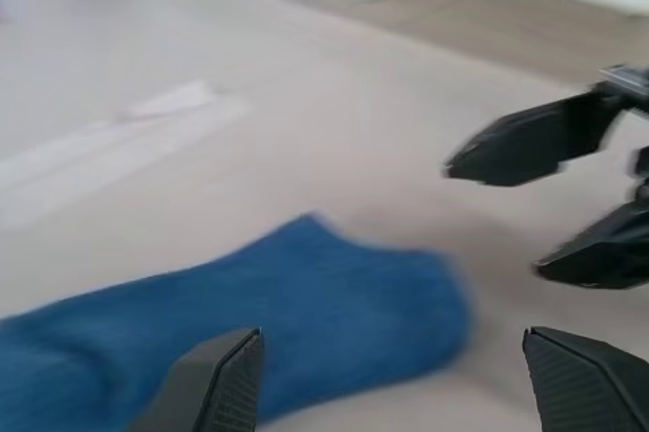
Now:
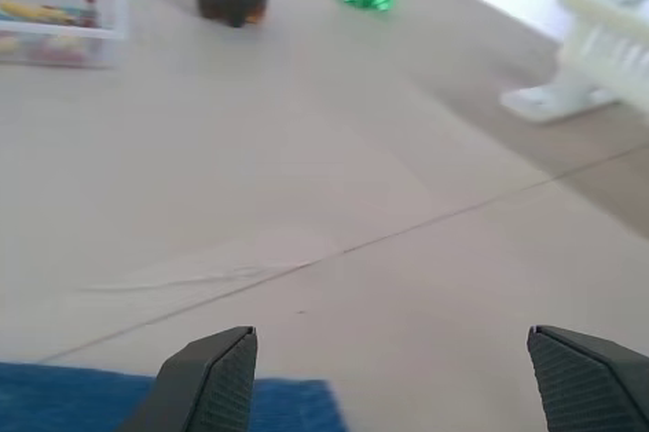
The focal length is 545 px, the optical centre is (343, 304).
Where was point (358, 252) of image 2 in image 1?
[243, 93]
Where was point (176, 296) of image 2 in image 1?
[121, 133]
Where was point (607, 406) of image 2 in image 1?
on the gripper
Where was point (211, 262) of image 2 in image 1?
[138, 114]
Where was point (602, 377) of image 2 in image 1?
on the gripper
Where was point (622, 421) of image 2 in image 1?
on the gripper
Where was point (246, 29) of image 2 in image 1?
out of view
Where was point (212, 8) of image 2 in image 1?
out of view
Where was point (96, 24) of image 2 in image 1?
out of view
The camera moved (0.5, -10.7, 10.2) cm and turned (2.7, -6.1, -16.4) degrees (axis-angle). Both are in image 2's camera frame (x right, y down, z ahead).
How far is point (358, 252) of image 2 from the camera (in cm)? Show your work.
In image 1: (243, 93)
Lens distortion: small
Without the rotation = (243, 93) rotated by (-2.7, 6.1, 16.4) degrees = (361, 112)
Shift in y = 112 - 252 = -140 px
Pixels from centre = 112 - 304 = -192 px
Depth = (focal length × move down - pixels from centre × move ahead) / shift = (545 × (-10.7) - (-192) × 10.2) / (-140) = (-5831.5 - (-1958.4)) / (-140) = -3873.1 / (-140) = 27.7 cm
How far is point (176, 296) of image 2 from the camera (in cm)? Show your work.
In image 1: (121, 133)
Lens distortion: small
Without the rotation = (121, 133) rotated by (-2.7, 6.1, 16.4) degrees = (238, 121)
Shift in y = 121 - 296 = -175 px
Pixels from centre = 121 - 304 = -183 px
Depth = (focal length × move down - pixels from centre × move ahead) / shift = (545 × (-10.7) - (-183) × 10.2) / (-175) = (-5831.5 - (-1866.6)) / (-175) = -3964.9 / (-175) = 22.7 cm
